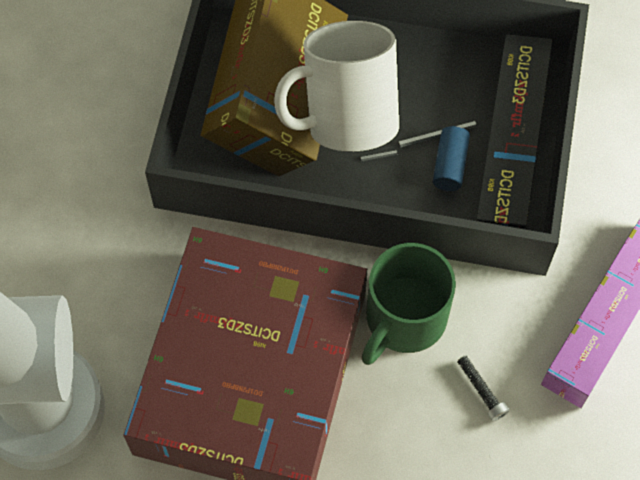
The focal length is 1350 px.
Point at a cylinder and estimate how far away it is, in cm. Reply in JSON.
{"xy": [451, 158], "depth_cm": 128.6}
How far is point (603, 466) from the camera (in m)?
1.194
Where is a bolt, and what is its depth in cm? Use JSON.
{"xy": [483, 389], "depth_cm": 120.9}
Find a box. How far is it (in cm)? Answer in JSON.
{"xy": [247, 360], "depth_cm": 116.7}
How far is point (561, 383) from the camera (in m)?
1.194
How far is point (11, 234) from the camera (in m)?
1.286
